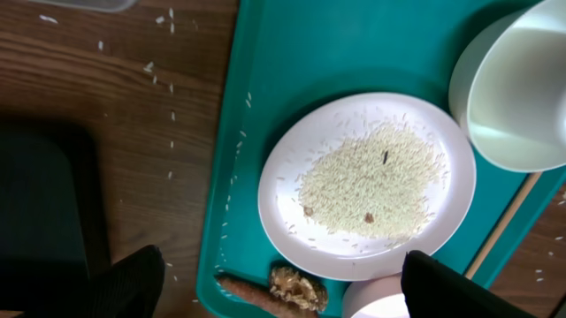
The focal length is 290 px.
Question: Could you estimate how far the wooden stick is from the fingertips of the gripper? Use cm. Reply in plain English.
Answer: Right now, the wooden stick is 29.9 cm from the gripper tips.

